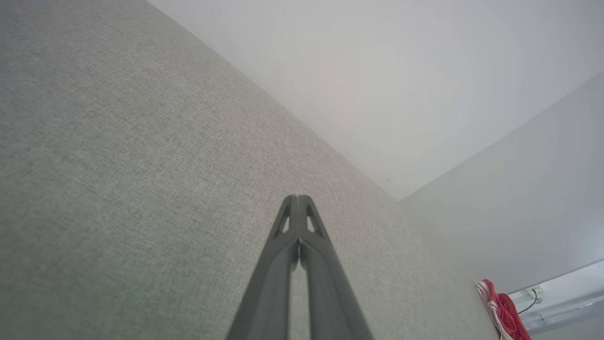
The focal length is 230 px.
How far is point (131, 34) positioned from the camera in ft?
0.81

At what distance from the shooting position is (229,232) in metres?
0.17

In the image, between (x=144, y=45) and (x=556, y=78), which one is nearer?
(x=144, y=45)

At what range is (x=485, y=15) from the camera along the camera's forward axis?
411mm

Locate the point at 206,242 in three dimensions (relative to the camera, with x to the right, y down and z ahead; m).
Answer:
(-0.066, 0.055, 0.158)

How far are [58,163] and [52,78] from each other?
78 mm

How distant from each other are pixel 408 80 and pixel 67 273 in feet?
1.90

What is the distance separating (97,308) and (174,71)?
0.753 ft

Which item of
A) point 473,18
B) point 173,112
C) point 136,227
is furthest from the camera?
point 473,18

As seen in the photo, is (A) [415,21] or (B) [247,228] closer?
(B) [247,228]

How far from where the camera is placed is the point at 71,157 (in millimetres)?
138

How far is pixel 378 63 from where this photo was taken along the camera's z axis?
0.49m

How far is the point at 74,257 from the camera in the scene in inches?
4.48

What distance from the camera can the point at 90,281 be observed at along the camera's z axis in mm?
113

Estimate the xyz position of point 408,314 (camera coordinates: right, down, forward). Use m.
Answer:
(0.112, 0.158, 0.236)

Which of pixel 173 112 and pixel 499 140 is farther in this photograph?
pixel 499 140

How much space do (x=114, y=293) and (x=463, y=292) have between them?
1.443 ft

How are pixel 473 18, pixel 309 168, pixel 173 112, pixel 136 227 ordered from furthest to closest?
1. pixel 473 18
2. pixel 309 168
3. pixel 173 112
4. pixel 136 227

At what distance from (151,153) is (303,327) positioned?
6.69 inches

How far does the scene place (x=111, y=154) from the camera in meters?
0.15

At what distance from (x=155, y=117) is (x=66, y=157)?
0.07 meters

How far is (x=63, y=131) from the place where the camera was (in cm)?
14.3

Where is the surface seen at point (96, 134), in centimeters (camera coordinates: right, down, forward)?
(-14.2, -2.0, 15.5)
